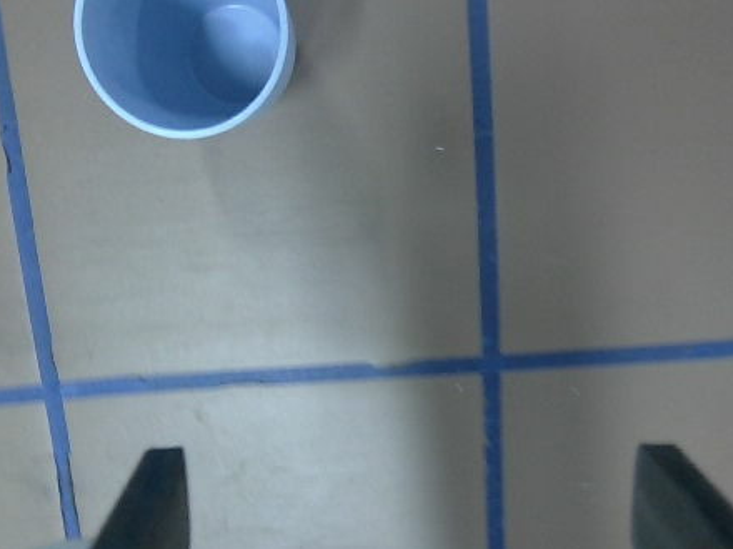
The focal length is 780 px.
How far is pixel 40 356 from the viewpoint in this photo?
412mm

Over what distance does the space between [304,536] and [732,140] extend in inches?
11.88

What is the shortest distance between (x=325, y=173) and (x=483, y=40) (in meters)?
0.099

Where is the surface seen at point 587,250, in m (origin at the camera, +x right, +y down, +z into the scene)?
(0.111, -0.012, 0.393)

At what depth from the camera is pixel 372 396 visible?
41.1 centimetres

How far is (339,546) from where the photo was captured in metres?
0.429

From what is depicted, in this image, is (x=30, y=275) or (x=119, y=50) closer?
(x=119, y=50)

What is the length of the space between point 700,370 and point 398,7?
0.781ft

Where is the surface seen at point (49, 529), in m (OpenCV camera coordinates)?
(-0.177, 0.143, 0.432)

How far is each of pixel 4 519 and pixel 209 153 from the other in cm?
23.7

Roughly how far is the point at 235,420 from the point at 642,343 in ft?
0.708

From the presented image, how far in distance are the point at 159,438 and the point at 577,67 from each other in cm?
28.8

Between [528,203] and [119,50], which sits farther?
[528,203]

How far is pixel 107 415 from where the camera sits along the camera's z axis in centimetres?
41.7

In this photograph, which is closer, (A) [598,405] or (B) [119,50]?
(B) [119,50]

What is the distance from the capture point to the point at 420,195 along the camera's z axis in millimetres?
390

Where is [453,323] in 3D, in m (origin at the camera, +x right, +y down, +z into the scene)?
(0.045, 0.025, 0.402)

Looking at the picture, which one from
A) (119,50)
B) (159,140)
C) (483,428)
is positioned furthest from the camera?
(483,428)

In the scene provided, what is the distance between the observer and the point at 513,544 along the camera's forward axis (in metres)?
0.426

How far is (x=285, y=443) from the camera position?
16.46 inches

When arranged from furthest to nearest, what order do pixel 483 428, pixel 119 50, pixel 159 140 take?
pixel 483 428 > pixel 159 140 > pixel 119 50

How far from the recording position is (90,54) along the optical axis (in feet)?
0.914

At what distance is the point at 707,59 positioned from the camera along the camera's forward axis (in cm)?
37.3
